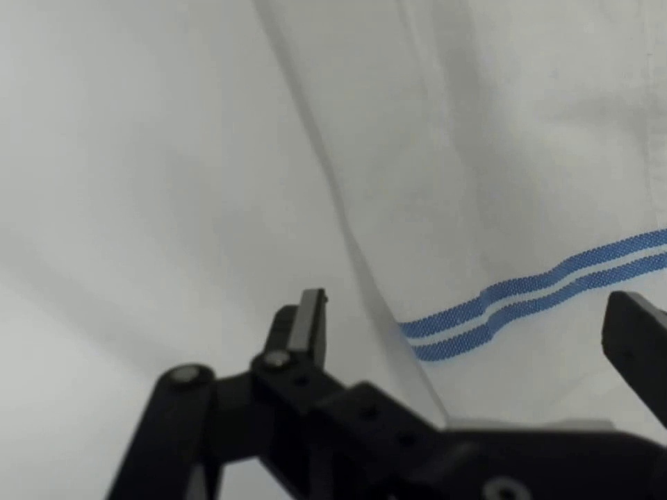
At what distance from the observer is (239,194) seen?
276 mm

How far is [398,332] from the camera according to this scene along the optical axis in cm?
30.4

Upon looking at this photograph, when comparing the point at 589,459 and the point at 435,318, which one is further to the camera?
the point at 435,318

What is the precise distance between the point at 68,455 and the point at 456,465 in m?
0.31

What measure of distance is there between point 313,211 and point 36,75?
0.485 ft

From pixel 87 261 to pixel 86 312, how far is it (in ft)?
0.10

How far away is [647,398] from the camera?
132mm

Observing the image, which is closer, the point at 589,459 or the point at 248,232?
the point at 589,459

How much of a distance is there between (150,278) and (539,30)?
0.804ft

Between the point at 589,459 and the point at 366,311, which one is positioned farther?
the point at 366,311

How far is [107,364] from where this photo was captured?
29.9 centimetres

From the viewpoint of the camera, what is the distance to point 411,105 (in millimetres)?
267

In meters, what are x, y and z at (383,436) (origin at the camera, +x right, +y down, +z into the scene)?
(0.008, 0.031, 0.084)

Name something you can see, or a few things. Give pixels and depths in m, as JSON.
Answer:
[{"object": "towel", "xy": [547, 139], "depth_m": 0.272}]

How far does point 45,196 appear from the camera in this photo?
0.27m

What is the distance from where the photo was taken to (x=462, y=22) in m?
0.26

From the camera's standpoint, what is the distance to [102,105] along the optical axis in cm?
26.2

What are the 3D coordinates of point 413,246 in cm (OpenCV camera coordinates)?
(4.5, -0.2, 28.4)
